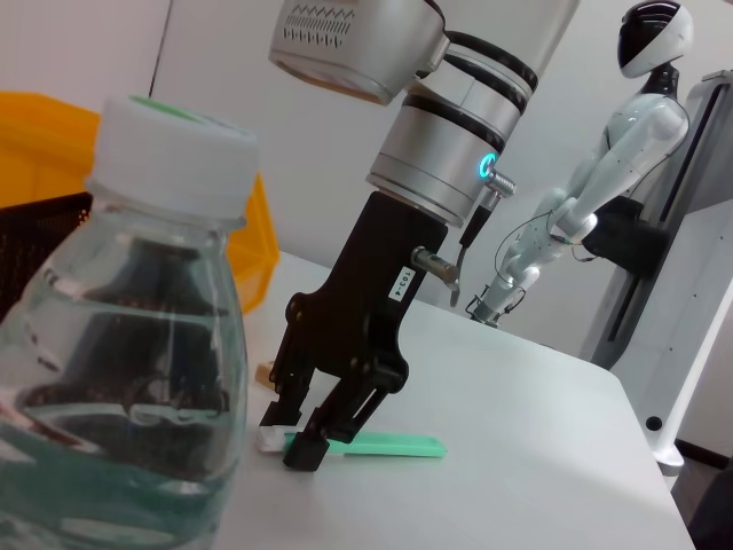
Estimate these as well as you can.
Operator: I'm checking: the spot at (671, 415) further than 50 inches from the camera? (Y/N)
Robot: Y
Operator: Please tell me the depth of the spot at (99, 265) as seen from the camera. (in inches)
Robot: In this image, the depth of the spot at (99, 265) is roughly 5.3 inches.
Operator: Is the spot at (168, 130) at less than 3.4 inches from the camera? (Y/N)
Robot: N
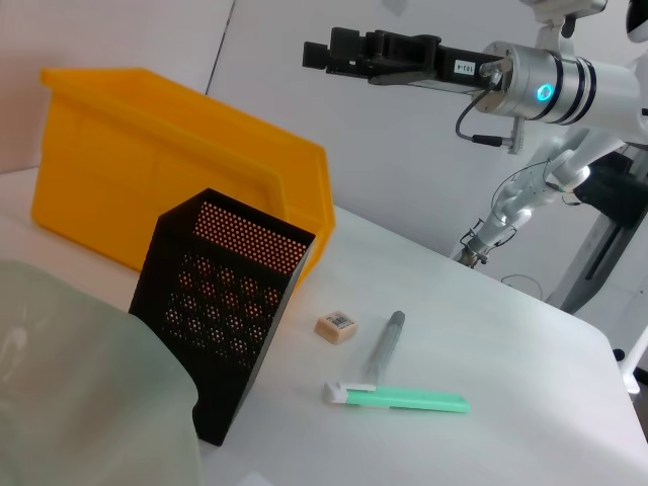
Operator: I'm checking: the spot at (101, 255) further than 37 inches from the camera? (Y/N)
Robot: N
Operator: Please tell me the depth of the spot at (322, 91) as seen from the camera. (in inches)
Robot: In this image, the depth of the spot at (322, 91) is roughly 32.4 inches.
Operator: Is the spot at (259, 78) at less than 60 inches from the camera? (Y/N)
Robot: Y
